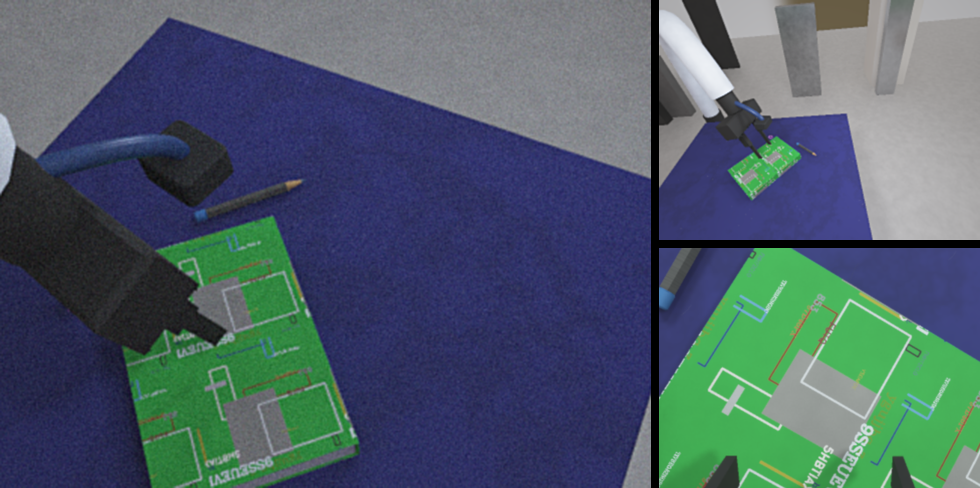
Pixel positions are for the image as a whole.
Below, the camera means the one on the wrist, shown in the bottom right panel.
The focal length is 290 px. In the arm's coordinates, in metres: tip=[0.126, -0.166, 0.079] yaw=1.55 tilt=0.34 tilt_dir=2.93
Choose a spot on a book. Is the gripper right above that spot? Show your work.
Book: at (838, 428)
Where the gripper would land: (815, 455)
Error right in the image ≈ 0.012 m
Error up in the image ≈ 0.014 m
Image right, in the arm's axes = (cos(yaw), sin(yaw)) = (cos(1.55), sin(1.55)) = (0.021, 1.000)
Image up, in the arm's axes = (-sin(yaw), cos(yaw)) = (-1.000, 0.021)
Move = error right × image right + error up × image up = 0.012 × (0.021, 1.000) + 0.014 × (-1.000, 0.021) = (-0.014, 0.012) m
Target = tip + move = (0.126, -0.166) + (-0.014, 0.012) = (0.112, -0.154) m
Length of the move = √((-0.014)² + 0.012²) = 0.018 m
Lined up (within 0.02 m)? 0.018 < 0.02, so yes
